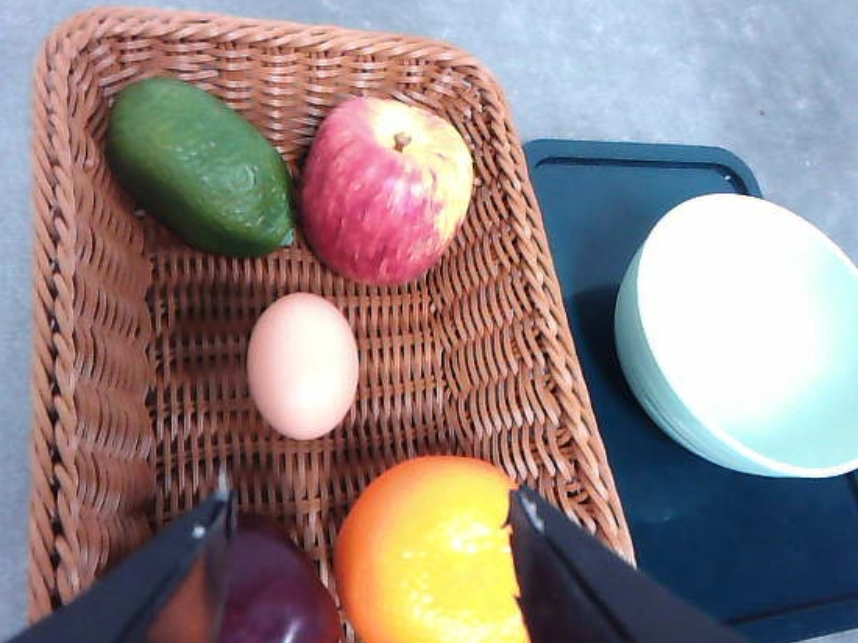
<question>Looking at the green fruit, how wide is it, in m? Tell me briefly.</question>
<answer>The estimated width of the green fruit is 0.052 m.</answer>
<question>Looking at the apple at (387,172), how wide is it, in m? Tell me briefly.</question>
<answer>The estimated width of the apple at (387,172) is 0.068 m.</answer>
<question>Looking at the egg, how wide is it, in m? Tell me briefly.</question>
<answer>The estimated width of the egg is 0.043 m.</answer>
